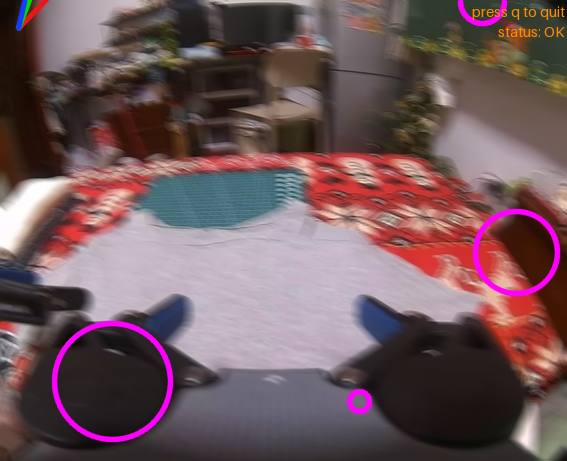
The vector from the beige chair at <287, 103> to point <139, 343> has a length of 148 centimetres.
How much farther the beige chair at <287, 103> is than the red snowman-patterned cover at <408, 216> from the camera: 96 centimetres.
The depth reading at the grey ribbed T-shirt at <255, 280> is 27 centimetres.
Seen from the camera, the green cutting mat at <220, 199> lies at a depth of 43 centimetres.
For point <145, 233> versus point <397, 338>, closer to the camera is point <397, 338>.
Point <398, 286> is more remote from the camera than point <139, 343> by 19 centimetres.
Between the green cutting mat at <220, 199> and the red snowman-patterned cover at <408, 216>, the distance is 30 centimetres.
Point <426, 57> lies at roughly 106 centimetres from the camera.
